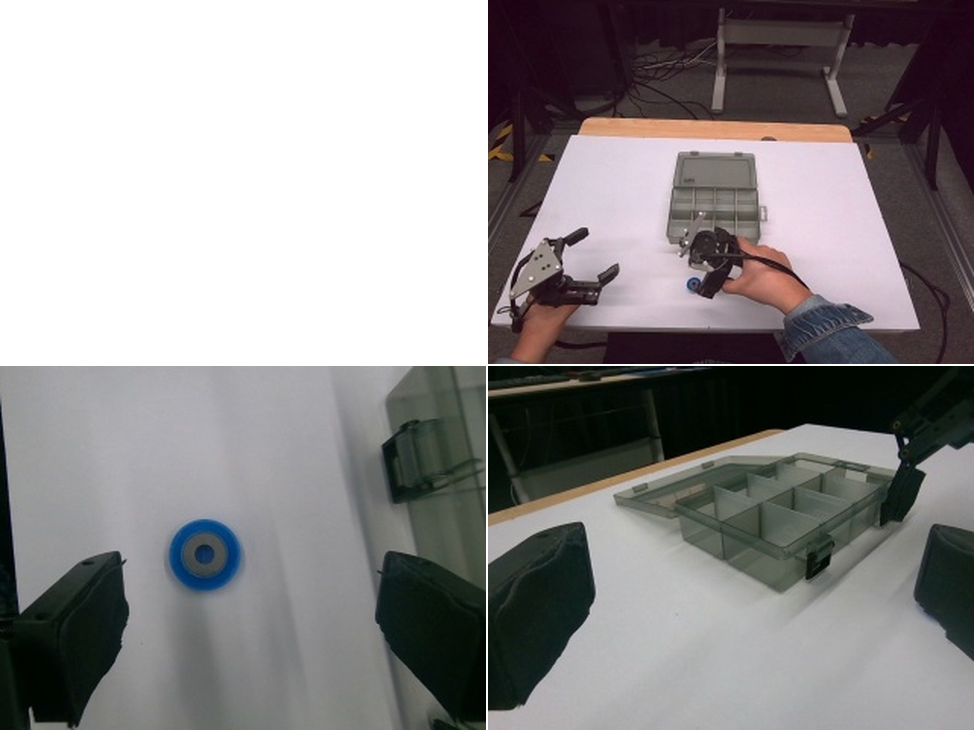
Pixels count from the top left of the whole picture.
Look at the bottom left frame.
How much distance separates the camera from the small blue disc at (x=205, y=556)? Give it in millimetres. 135 millimetres
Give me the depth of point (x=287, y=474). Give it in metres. 0.148 metres
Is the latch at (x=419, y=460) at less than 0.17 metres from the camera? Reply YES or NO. YES
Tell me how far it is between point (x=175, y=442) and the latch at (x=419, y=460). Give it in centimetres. 9.7 centimetres
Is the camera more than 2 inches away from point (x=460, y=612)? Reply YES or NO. YES
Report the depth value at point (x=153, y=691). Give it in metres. 0.135 metres
